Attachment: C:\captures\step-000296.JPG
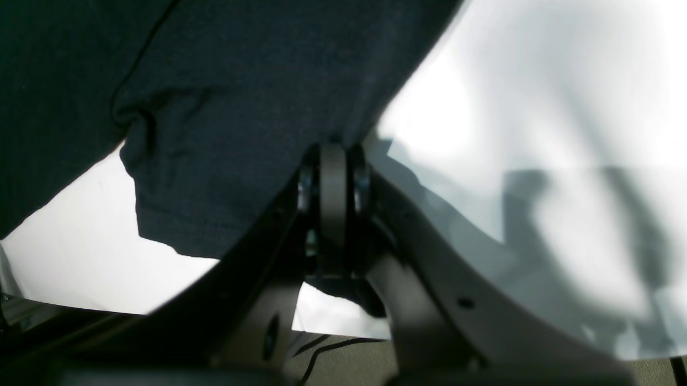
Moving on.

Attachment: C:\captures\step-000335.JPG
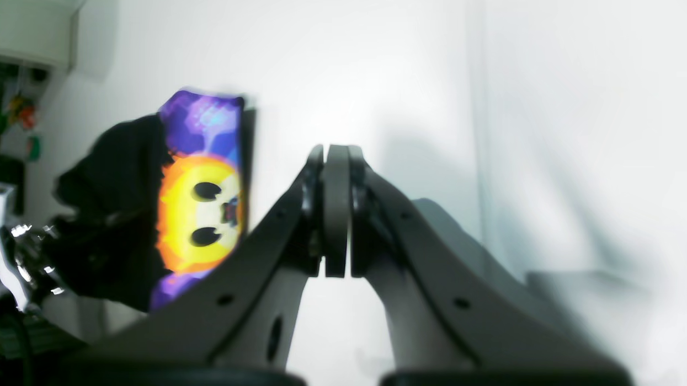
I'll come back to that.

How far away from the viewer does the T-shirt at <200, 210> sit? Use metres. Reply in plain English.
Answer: The T-shirt at <200, 210> sits 0.243 meters from the camera.
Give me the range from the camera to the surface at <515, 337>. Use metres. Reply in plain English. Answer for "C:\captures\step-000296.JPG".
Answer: Looking through the camera, the surface at <515, 337> is about 0.050 meters away.
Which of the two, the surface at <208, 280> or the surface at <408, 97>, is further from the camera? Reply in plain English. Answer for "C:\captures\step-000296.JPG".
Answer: Between the surface at <208, 280> and the surface at <408, 97>, the more distant from the lens is the surface at <408, 97>.
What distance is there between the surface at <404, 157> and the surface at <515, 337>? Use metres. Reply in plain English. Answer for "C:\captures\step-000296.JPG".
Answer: The surface at <515, 337> lies at a distance from the surface at <404, 157> of about 0.100 meters.
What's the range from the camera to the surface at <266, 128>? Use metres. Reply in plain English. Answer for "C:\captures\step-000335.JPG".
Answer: Looking through the camera, the surface at <266, 128> is about 0.255 meters away.
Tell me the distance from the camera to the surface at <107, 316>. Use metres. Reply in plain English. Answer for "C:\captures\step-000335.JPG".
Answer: The distance from the camera to the surface at <107, 316> is 0.418 meters.
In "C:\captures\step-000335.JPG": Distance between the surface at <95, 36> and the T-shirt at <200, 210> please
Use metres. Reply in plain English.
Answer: Going straight from the surface at <95, 36> to the T-shirt at <200, 210> covers 0.437 meters.
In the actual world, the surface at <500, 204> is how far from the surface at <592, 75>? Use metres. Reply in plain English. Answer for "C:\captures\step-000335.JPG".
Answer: The direct distance between the surface at <500, 204> and the surface at <592, 75> works out to 0.072 meters.
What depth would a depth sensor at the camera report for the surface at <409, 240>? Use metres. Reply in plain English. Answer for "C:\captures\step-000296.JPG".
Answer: The surface at <409, 240> is at a depth of 0.075 meters.
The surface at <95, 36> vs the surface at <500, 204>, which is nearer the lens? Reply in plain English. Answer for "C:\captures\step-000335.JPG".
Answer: Comparing how far the surface at <95, 36> and the surface at <500, 204> are from the camera, the nearer is the surface at <500, 204>.
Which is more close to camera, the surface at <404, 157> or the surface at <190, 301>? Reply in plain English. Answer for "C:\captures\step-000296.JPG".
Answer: When the surface at <404, 157> and the surface at <190, 301> are compared by distance to the camera, the closer is the surface at <190, 301>.
